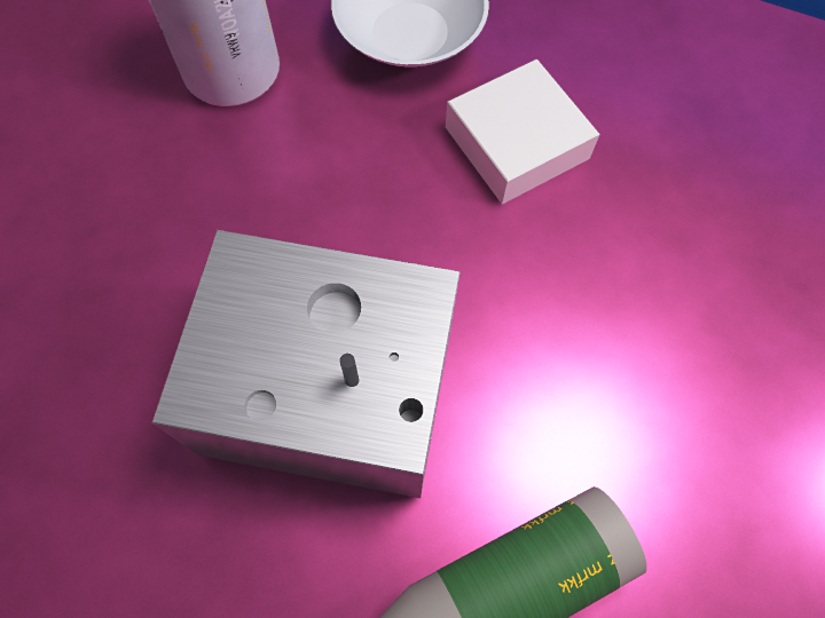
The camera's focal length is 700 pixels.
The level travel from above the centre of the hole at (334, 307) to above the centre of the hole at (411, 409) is 6.2 cm.
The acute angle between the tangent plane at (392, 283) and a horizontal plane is 0°.
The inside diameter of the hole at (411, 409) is 1.1 cm.
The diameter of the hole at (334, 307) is 2.6 cm.
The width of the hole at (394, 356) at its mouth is 0.5 cm.
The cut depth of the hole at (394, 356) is 0.4 cm.
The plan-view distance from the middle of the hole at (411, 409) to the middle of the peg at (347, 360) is 3.0 cm.
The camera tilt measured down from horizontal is 67°.
